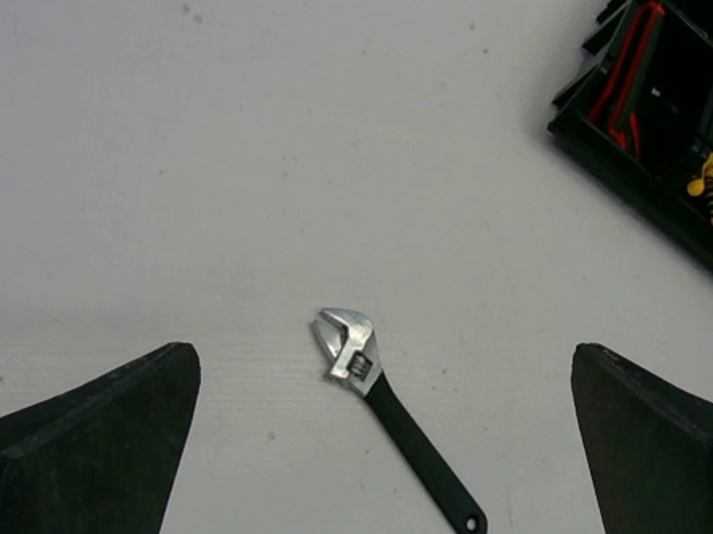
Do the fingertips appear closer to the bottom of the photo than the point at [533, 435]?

No.

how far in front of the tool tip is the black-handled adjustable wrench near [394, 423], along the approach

Around 0.114 m.

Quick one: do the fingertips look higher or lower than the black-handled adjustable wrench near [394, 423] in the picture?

Higher.

